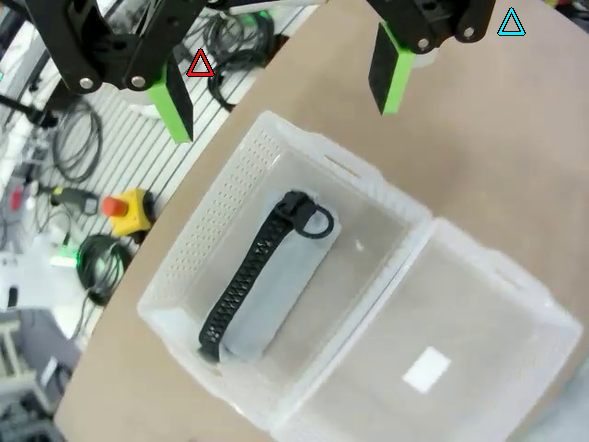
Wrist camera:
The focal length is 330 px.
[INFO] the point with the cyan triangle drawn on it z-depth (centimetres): 35.5
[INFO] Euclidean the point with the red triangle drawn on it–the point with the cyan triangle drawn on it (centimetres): 60.0
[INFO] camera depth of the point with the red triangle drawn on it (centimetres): 65.0
